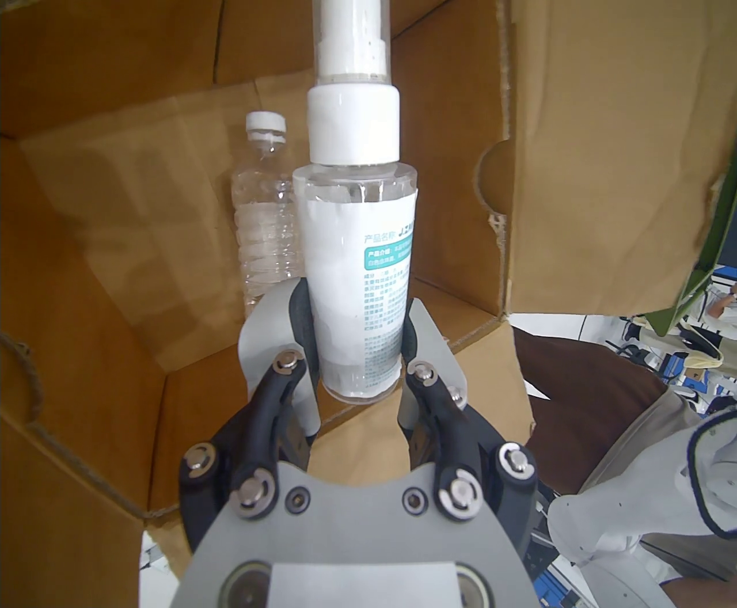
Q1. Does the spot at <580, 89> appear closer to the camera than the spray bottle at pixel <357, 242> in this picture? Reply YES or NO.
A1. NO

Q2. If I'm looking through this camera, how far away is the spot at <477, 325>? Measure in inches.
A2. roughly 9.3 inches

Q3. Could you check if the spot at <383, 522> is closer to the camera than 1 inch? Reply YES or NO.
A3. NO

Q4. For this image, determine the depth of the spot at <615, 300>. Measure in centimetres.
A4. roughly 20.3 centimetres

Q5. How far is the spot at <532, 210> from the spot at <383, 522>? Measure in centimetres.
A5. roughly 21.5 centimetres

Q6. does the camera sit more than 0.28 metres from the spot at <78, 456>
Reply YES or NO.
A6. NO

